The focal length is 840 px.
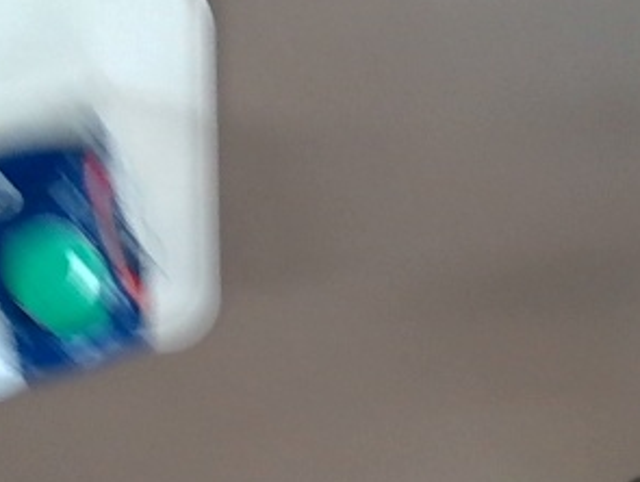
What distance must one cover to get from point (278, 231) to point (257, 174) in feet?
0.121

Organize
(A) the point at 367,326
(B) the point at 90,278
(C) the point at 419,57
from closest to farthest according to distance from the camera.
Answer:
(B) the point at 90,278 → (C) the point at 419,57 → (A) the point at 367,326

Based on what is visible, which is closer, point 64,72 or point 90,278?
point 90,278

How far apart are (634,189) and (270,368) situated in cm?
26.5

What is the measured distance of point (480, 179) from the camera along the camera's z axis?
528 mm

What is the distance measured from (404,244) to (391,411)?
4.60 inches

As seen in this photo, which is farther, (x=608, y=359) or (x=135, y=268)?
(x=608, y=359)

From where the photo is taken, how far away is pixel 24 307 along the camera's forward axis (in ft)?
1.107

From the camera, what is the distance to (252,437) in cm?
54.6

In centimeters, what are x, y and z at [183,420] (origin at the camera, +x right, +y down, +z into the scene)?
(-8.8, 11.5, 53.4)

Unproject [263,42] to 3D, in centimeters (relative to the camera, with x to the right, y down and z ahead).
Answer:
(-3.2, -11.1, 48.2)

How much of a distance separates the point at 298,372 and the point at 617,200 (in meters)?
0.236

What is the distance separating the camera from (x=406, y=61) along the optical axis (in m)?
0.501

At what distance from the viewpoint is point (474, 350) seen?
22.05 inches

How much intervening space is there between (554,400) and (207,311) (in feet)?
0.830

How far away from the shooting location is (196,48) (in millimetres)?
471

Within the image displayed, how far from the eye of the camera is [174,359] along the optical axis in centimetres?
52.1

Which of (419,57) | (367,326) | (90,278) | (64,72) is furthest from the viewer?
(367,326)

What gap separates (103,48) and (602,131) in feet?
1.006

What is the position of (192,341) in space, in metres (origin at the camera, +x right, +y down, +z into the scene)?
(-0.080, 0.063, 0.520)

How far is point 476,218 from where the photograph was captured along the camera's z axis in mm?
535

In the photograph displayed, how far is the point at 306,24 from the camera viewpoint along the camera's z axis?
0.484m

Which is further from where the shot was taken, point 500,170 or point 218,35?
point 500,170
